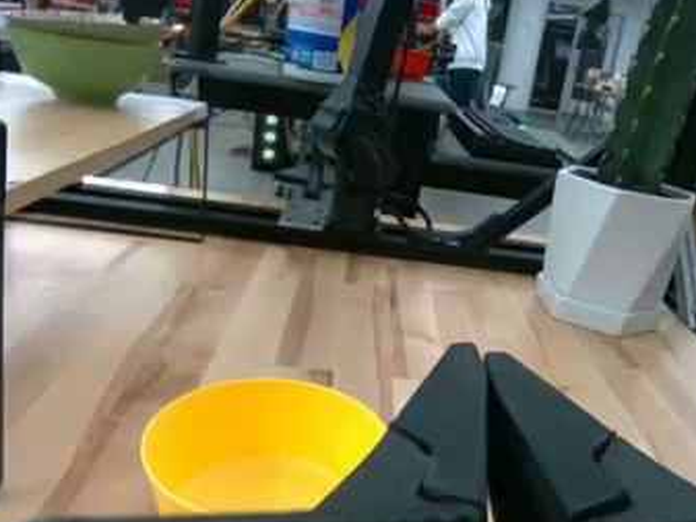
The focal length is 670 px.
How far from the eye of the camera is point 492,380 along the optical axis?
9.0cm

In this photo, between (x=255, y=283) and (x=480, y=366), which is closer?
(x=480, y=366)

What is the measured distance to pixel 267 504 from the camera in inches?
15.14

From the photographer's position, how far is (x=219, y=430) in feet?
1.34

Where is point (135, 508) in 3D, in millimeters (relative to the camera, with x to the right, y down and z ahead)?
(-120, 142, 397)

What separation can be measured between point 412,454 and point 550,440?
0.02 m

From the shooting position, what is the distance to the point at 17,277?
679 millimetres

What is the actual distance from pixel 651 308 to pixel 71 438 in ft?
1.95

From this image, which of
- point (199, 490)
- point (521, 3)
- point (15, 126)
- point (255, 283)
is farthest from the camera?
point (521, 3)

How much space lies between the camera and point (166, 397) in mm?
514

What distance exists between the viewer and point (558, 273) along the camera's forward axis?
760 millimetres

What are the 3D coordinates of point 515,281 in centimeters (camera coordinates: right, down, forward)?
(21.7, 2.7, 84.6)

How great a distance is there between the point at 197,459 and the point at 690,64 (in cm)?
58.4

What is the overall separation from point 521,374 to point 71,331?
0.56 meters

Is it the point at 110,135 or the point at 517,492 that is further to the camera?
the point at 110,135

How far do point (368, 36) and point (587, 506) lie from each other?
71.0cm

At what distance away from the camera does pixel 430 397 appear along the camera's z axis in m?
0.09

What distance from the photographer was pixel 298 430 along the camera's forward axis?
0.42 m

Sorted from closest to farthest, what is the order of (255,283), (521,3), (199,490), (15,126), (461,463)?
(461,463) < (199,490) < (15,126) < (255,283) < (521,3)

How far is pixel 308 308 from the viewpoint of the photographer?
69.3 centimetres

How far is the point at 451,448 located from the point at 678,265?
2.642 ft

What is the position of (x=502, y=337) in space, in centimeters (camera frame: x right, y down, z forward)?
(16.2, 8.0, 68.3)

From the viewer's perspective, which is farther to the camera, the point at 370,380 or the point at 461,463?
the point at 370,380
